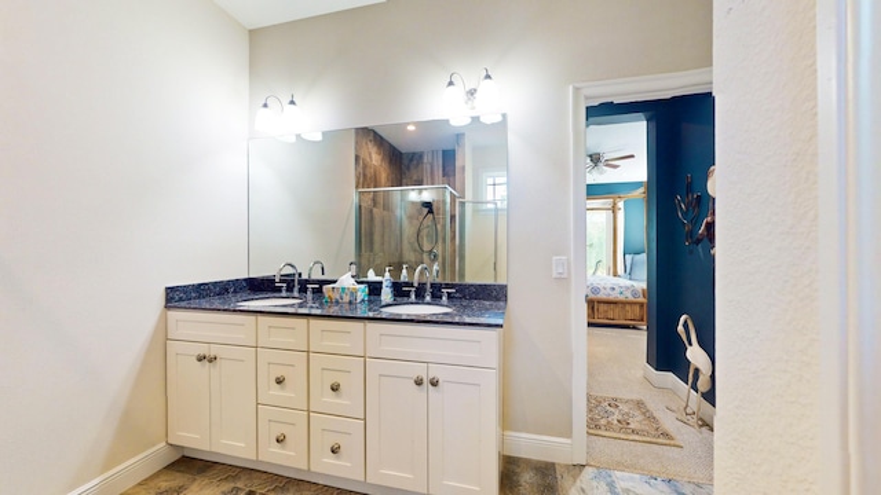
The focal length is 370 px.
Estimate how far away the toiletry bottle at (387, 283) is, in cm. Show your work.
Edge pixels: (386, 266), (388, 302)
True size ≈ 22.0 cm
Apparent size = √((388 − 386)² + (302 − 266)²) = 36 px
Depth = focal length × true size ÷ apparent size = 370 × 22.0 ÷ 36 = 226.1 cm
